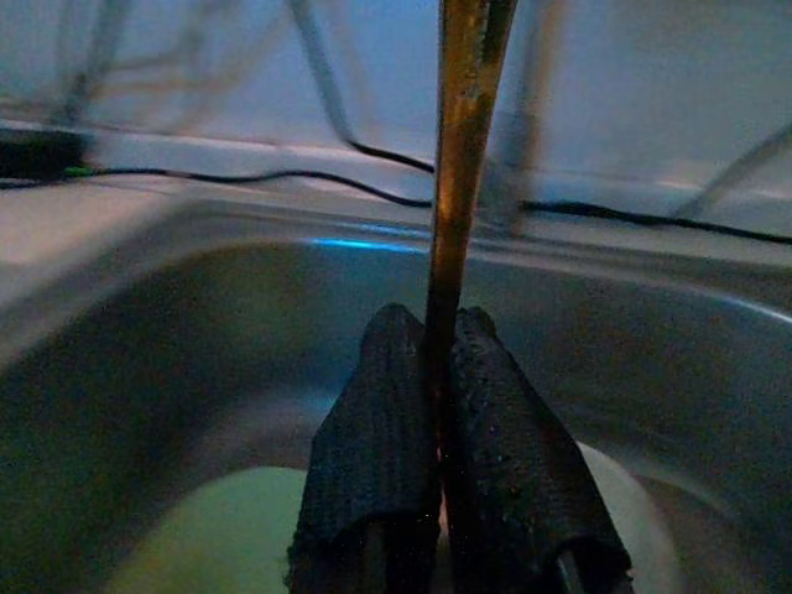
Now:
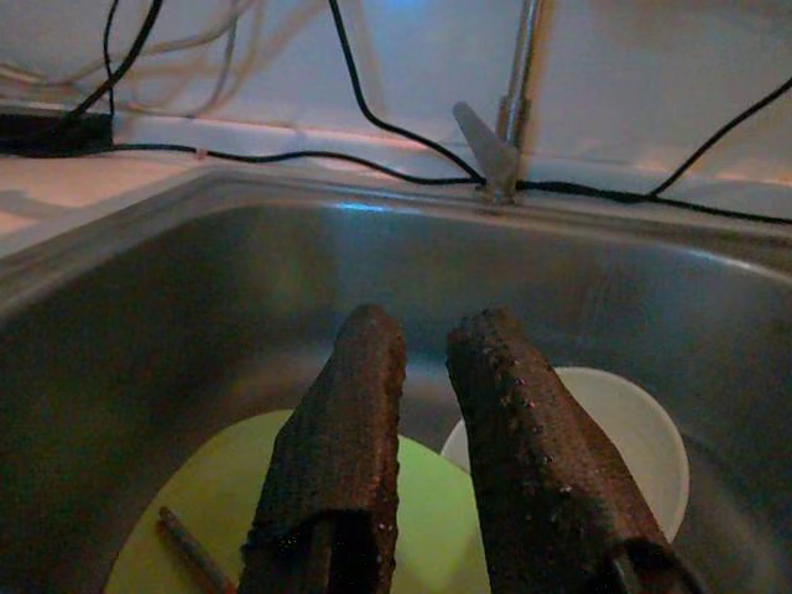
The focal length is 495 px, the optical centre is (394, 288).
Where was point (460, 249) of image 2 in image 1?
hidden
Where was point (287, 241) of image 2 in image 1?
[266, 280]
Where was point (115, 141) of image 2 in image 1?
[89, 165]
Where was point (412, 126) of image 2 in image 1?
[405, 143]
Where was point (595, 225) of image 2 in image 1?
[607, 261]
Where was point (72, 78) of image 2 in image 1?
[39, 97]
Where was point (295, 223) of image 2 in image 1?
[273, 260]
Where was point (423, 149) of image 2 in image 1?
[414, 170]
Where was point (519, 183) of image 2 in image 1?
[521, 204]
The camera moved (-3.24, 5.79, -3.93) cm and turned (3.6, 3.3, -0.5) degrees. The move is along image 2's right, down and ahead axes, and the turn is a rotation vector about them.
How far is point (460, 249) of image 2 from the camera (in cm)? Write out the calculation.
Same point in image 1: hidden, so can't triangulate
Estimated depth ≈ 43.1 cm
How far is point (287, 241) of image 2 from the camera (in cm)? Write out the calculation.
Same point in image 1: (266, 280)
Lens distortion: small
Corrected for the turn = (266, 280) rotated by (-3.6, -3.3, 0.5) degrees = (235, 310)
Disparity in y = 310 − 241 = 69 px
Pixels from centre = 310 − 288 = 22 px
Depth = (focal length × move down − pixels from centre × move ahead) / disparity = (495 × 5.79 − 22 × (-3.93)) / 69 = (2866.05 − (-86.46)) / 69 = 2952.51 / 69 = 42.8 cm
